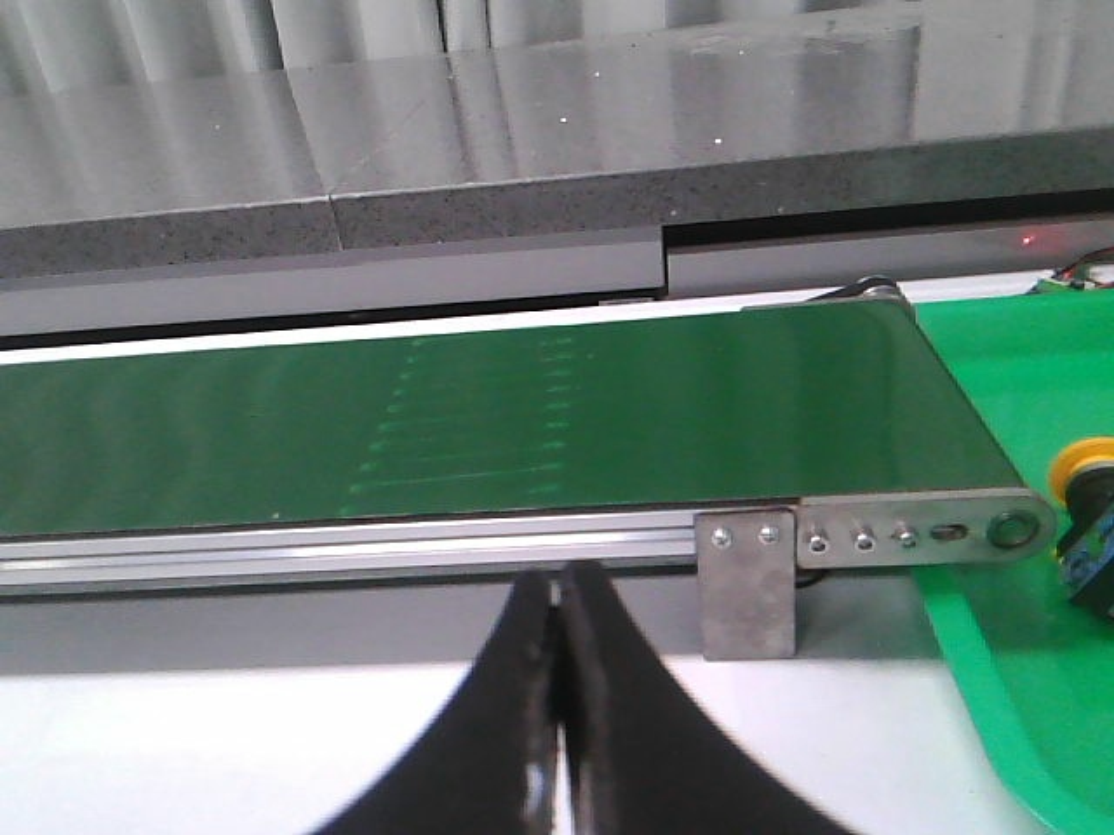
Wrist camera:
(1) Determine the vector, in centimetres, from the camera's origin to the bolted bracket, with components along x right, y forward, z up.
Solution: (6.7, 29.8, -5.2)
